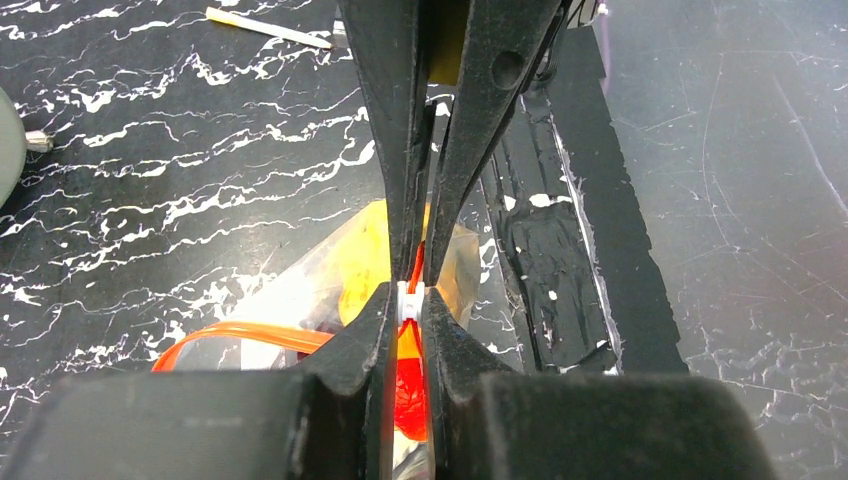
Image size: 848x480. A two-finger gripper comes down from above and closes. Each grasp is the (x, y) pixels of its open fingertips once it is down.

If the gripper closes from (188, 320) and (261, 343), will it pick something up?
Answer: No

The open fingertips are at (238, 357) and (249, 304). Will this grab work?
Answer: Yes

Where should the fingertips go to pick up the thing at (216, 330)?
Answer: [[217, 360], [225, 301]]

